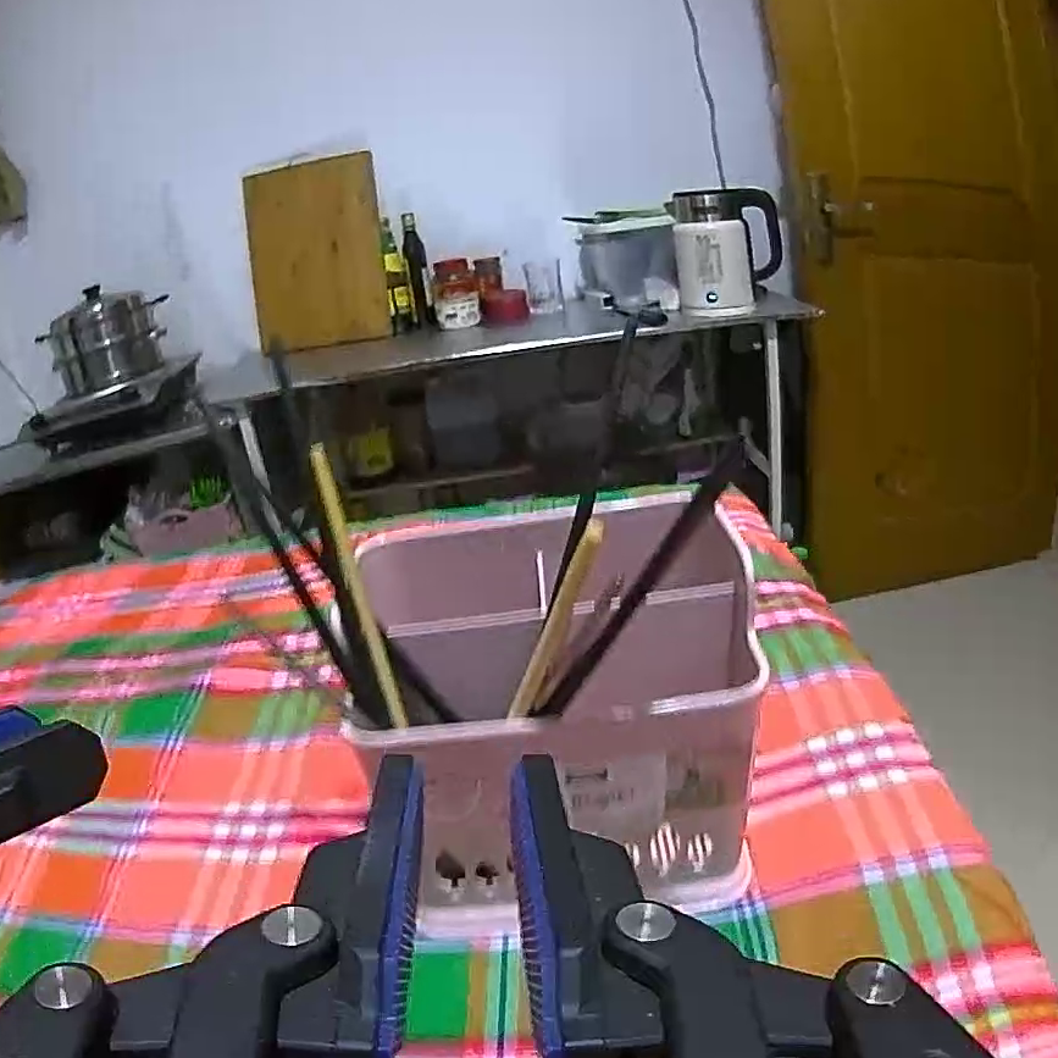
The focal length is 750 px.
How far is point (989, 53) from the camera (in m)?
1.00
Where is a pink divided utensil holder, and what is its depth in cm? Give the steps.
Pixel: (651, 749)
Edge pixels: (350, 742), (762, 691)
Size in the image = √((762 - 350)² + (742 - 691)²) = 415 px
Physical size ≈ 13.6 cm
Distance from the camera = focal length × physical size / size in the image = 750 × 13.6 / 415 = 24.6 cm
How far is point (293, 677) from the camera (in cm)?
47.2
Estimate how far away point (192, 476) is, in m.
1.39
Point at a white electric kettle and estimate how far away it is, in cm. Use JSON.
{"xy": [719, 276], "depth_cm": 119.5}
